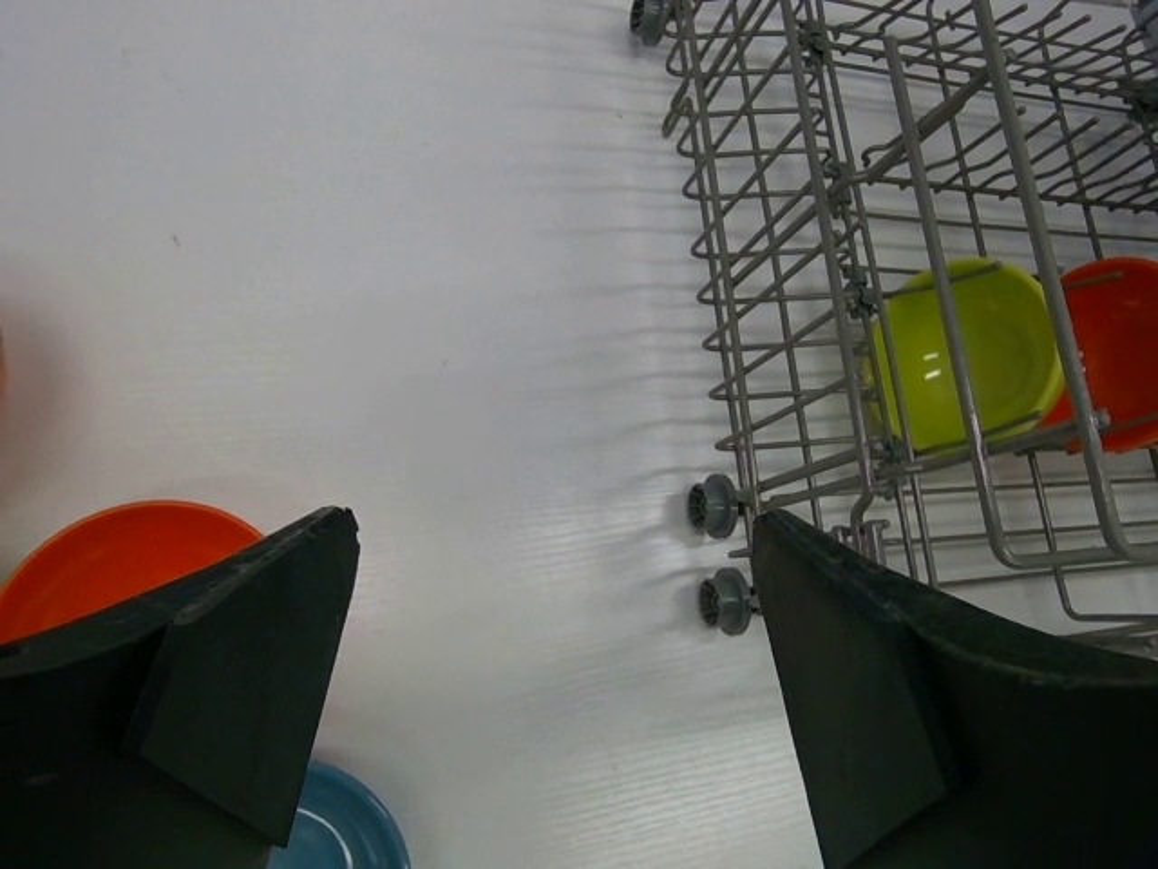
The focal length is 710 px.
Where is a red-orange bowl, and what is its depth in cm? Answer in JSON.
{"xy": [1111, 294], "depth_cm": 39.7}
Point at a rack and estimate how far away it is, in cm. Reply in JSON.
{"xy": [1015, 154], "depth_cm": 20.8}
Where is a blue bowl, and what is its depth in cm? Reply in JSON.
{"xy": [344, 828], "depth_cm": 30.6}
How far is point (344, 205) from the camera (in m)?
0.393
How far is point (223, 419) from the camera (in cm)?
34.8
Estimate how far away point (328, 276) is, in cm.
38.1
